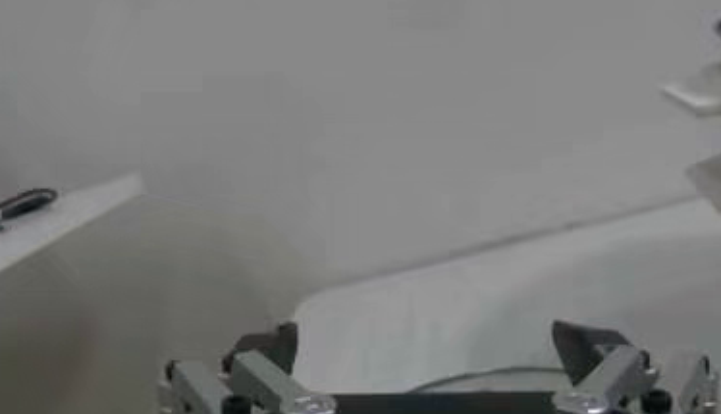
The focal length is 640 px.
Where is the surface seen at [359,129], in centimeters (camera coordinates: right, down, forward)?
(0.0, -9.0, 73.8)

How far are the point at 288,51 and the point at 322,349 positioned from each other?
0.33 meters

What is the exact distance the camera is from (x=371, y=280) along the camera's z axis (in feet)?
2.53

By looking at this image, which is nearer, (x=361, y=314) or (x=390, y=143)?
(x=361, y=314)

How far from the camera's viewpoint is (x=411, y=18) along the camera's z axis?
0.69 metres

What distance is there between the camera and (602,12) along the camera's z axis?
0.66 m

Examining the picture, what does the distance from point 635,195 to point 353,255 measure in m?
0.34

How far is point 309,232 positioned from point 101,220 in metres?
0.27

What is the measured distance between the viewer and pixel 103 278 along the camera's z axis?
851mm

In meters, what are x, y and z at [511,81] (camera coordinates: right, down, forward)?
(0.169, -0.140, 0.695)

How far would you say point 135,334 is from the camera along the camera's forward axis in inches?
34.26

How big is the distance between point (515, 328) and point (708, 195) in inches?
8.89

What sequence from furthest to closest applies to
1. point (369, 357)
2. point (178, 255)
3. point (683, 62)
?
1. point (178, 255)
2. point (683, 62)
3. point (369, 357)

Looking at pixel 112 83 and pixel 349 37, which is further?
pixel 112 83

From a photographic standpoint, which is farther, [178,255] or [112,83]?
[178,255]

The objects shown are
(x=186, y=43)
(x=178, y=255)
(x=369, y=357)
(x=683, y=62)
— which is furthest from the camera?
(x=178, y=255)

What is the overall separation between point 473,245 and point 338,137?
206mm

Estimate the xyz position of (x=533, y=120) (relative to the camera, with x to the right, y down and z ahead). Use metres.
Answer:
(0.195, -0.098, 0.704)

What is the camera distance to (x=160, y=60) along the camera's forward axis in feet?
2.46

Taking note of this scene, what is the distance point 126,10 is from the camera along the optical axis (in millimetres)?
736

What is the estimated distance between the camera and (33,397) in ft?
3.05

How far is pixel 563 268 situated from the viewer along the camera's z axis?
63.9cm

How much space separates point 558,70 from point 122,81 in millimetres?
507
